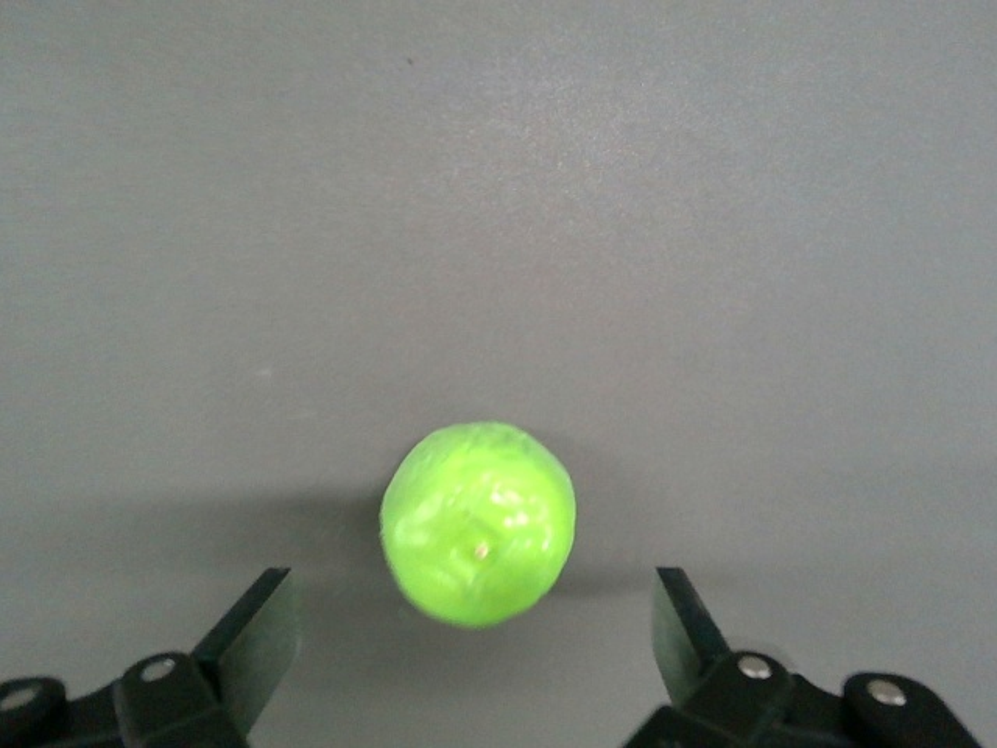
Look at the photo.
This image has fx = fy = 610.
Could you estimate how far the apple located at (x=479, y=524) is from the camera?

around 20.0 cm

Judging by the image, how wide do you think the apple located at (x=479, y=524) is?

around 7.1 cm

